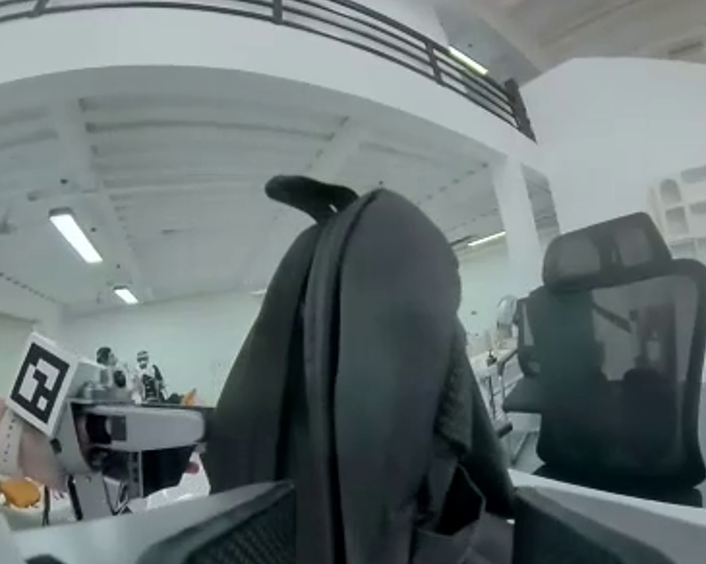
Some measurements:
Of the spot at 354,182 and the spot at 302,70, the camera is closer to the spot at 302,70.
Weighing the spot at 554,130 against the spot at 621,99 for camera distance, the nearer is the spot at 621,99.
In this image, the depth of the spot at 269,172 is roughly 2.62 metres.
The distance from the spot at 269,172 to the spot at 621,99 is 3.57 metres.
